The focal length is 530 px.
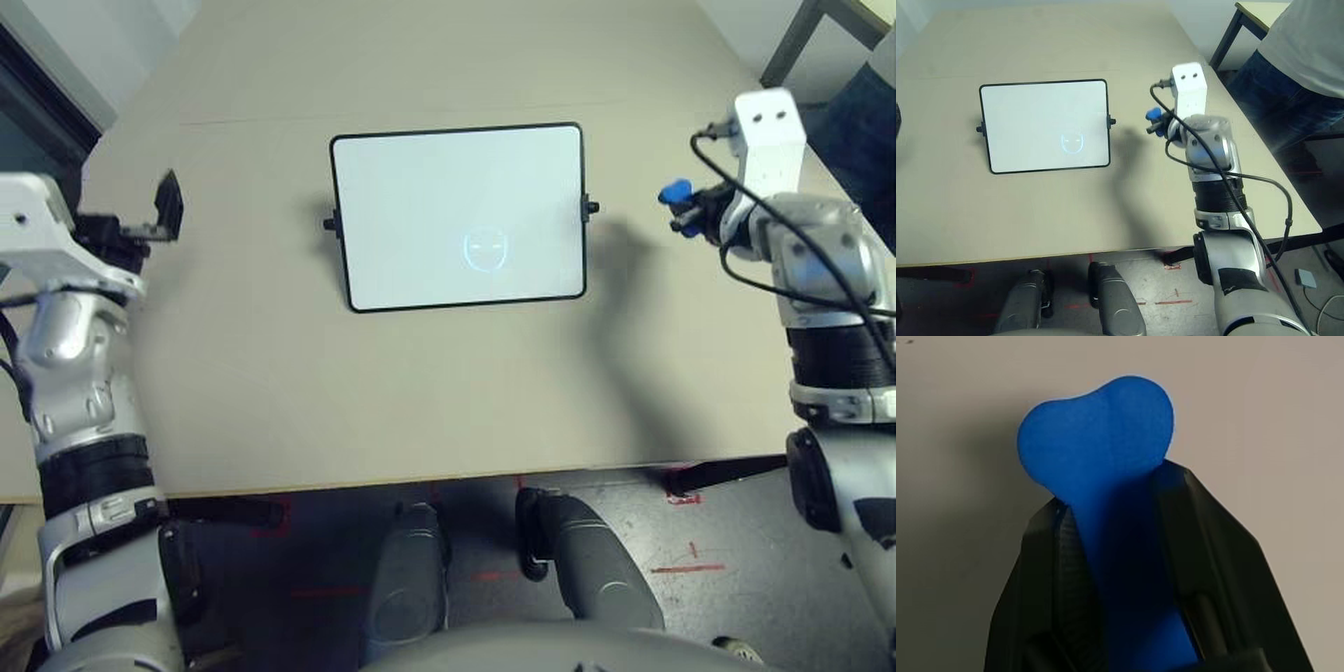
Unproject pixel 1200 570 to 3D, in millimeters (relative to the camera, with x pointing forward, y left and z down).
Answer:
(93, -14, 11)

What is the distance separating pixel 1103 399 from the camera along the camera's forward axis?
126mm

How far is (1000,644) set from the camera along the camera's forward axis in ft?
0.323

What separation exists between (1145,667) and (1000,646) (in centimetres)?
4.7

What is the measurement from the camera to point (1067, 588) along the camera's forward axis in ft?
0.362

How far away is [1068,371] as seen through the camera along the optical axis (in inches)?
7.74

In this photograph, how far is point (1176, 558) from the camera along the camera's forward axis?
97mm

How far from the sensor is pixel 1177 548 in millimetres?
99

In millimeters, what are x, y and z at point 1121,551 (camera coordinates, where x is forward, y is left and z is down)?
(131, 0, 11)

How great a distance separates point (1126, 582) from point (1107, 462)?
3.1 cm

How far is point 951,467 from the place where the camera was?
18.4cm

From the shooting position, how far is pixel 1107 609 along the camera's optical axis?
133 millimetres

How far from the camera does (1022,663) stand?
0.093 m

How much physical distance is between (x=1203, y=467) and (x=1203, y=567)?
112mm

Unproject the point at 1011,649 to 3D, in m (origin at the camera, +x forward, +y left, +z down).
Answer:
(0.096, 0.019, 0.026)
